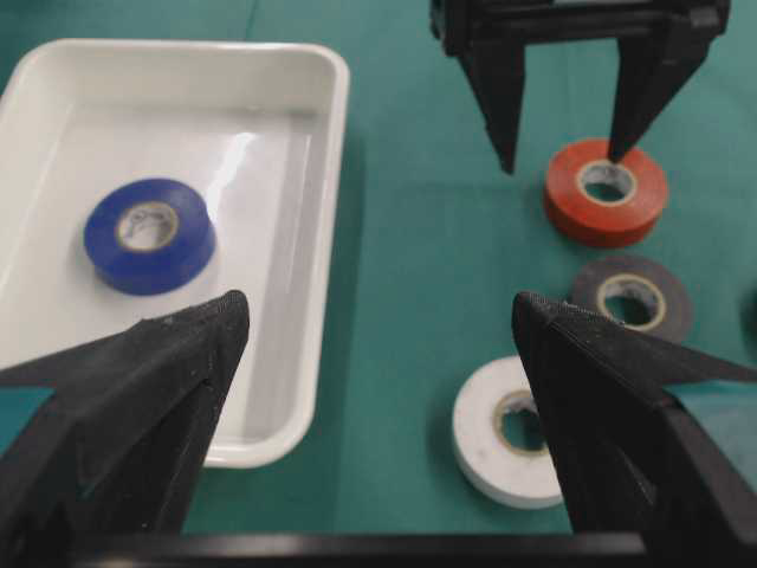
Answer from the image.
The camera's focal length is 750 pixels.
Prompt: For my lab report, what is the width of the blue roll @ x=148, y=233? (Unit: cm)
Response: Close to 7.3 cm.

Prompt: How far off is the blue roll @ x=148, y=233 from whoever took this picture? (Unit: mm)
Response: I'd say 467 mm.

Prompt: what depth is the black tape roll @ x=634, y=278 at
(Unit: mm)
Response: Approximately 434 mm.

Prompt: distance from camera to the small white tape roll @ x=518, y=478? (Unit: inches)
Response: It's 14.6 in away.

